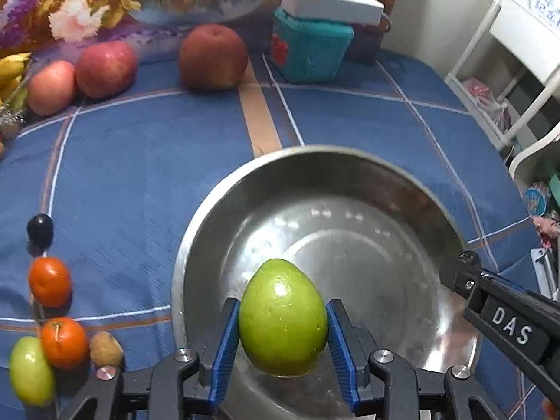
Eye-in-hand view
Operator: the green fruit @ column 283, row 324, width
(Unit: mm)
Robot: 36 mm wide.
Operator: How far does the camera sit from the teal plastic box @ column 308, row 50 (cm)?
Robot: I'd say 24.3 cm.
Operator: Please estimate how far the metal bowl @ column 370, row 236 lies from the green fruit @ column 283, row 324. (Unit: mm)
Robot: 145 mm or so.
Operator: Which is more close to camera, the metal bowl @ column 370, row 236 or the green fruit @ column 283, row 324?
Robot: The closer one is the green fruit.
